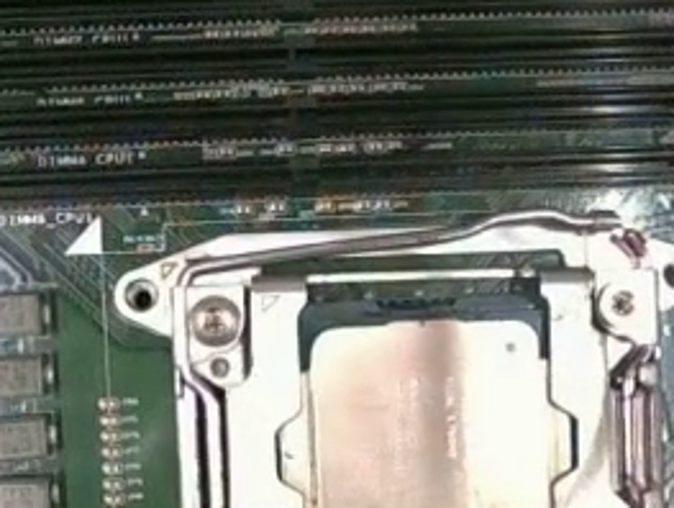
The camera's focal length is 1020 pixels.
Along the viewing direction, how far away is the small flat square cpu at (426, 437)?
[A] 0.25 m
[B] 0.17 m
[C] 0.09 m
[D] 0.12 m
B
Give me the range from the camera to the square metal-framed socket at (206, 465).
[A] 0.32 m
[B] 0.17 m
B
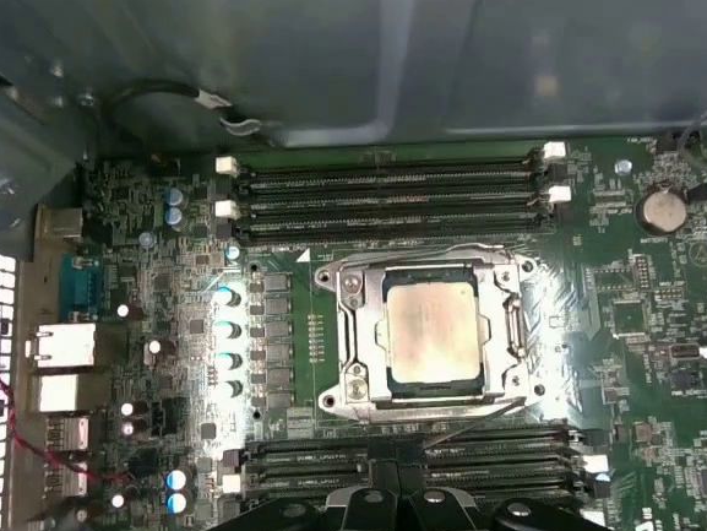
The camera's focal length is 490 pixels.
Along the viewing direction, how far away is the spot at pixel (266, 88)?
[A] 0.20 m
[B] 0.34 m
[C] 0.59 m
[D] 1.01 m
A
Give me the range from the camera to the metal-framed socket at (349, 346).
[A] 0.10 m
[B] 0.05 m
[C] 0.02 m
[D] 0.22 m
D
